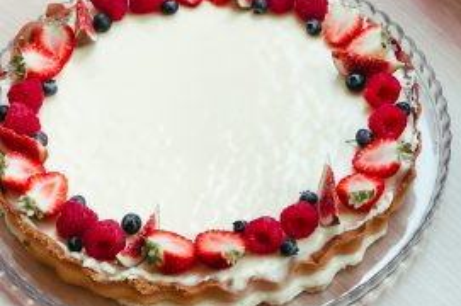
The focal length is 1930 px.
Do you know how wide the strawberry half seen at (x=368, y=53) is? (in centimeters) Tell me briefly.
To grasp the strawberry half seen at (x=368, y=53), the gripper must open about 2.7 centimeters.
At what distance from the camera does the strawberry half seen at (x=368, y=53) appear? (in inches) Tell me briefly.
Along the camera's viewing axis, the strawberry half seen at (x=368, y=53) is 46.7 inches out.
